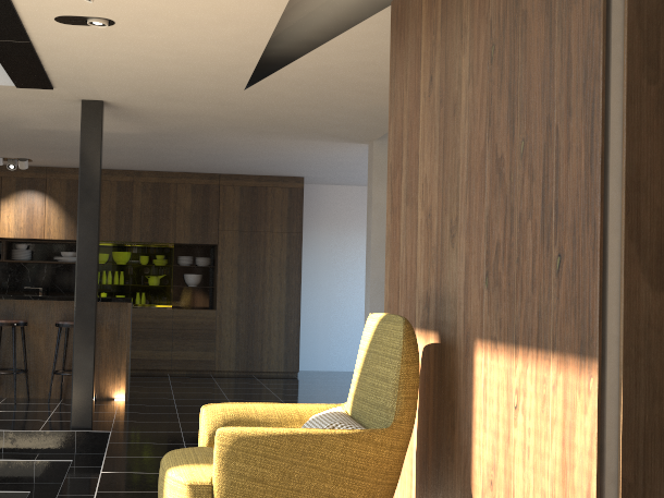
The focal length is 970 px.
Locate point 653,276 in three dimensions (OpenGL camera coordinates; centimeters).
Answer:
(87, -7, -270)

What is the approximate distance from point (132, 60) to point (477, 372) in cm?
381

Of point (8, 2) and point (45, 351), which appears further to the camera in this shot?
point (45, 351)

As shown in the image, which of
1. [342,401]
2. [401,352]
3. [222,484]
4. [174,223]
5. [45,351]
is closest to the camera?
[222,484]

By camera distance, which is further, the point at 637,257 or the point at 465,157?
the point at 465,157

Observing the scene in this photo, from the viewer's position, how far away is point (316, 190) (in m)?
14.0

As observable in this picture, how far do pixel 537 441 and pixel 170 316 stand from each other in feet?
33.0

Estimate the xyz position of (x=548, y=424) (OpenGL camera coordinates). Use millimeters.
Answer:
(649, -529, -2972)

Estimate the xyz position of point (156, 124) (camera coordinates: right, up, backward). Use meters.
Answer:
(-1.66, 1.17, -9.02)

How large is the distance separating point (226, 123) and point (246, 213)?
4.11m

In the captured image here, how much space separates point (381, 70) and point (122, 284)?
731 centimetres

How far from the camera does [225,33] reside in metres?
5.71

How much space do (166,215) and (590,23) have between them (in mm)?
10385

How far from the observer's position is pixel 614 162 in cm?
271

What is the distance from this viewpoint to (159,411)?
29.4 ft

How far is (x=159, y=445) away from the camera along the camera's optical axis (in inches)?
279

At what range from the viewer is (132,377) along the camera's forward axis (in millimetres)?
12030

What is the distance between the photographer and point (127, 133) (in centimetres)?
957

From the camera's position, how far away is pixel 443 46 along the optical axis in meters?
4.14

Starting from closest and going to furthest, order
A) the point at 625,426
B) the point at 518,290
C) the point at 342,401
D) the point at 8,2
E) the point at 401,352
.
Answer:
the point at 625,426 < the point at 518,290 < the point at 401,352 < the point at 8,2 < the point at 342,401

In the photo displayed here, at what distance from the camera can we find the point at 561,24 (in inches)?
117

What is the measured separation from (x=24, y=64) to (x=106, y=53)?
0.69m
